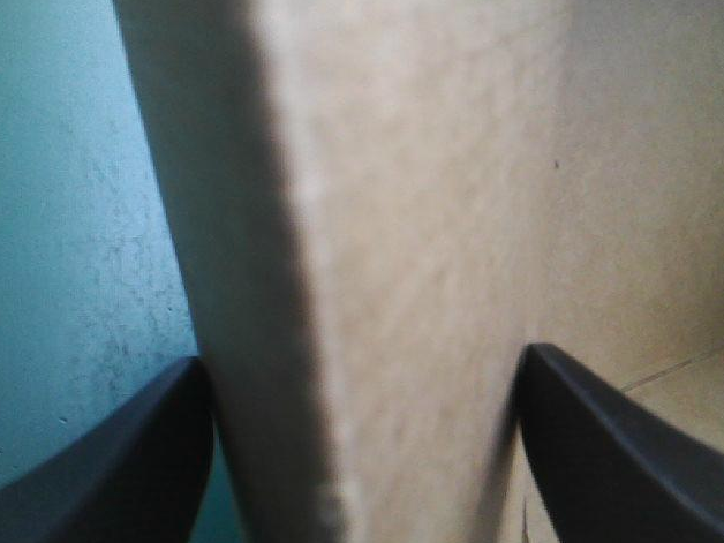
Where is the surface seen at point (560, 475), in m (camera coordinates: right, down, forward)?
(0.034, 0.035, 0.102)

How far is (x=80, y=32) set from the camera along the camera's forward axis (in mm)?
367

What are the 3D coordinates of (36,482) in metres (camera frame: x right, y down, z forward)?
(-0.042, 0.027, 0.076)

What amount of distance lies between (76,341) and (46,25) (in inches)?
8.13

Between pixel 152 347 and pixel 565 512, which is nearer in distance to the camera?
pixel 565 512

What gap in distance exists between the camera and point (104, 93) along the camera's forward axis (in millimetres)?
359

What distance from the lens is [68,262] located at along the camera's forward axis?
32.2 centimetres

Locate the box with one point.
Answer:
[432, 225]

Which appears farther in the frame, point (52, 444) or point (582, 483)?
point (52, 444)

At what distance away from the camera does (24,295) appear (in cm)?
30.9

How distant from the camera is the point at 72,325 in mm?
313

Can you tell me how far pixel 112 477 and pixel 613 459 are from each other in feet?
0.22

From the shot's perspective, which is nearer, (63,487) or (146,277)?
(63,487)

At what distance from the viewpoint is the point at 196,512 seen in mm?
112

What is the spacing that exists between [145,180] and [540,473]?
1.011 ft

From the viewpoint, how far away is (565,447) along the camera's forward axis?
0.10m

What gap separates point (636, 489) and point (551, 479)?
0.105 ft

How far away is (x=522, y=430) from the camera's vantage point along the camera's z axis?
0.12 metres
